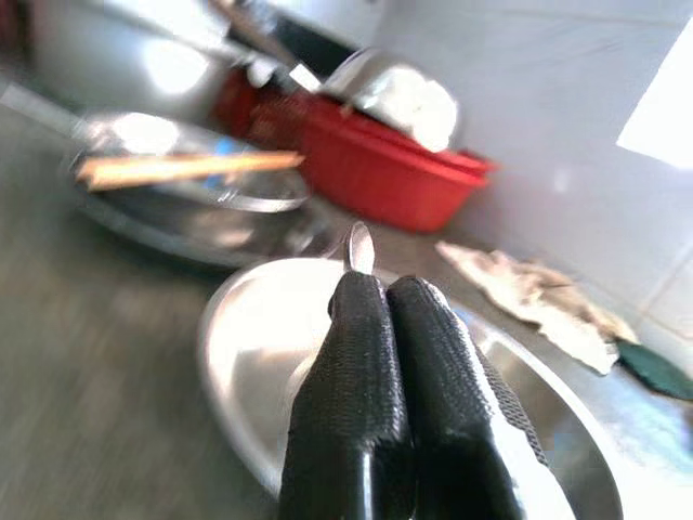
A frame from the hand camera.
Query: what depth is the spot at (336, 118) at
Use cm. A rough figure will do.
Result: I'd estimate 48 centimeters.
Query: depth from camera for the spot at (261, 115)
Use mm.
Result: It's roughly 666 millimeters from the lens.
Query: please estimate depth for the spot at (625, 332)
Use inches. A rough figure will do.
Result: About 18 inches from the camera.
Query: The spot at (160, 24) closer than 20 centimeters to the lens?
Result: no
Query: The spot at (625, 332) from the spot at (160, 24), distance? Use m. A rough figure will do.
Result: Approximately 0.56 meters.
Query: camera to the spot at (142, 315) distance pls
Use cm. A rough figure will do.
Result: I'd say 21 centimeters.
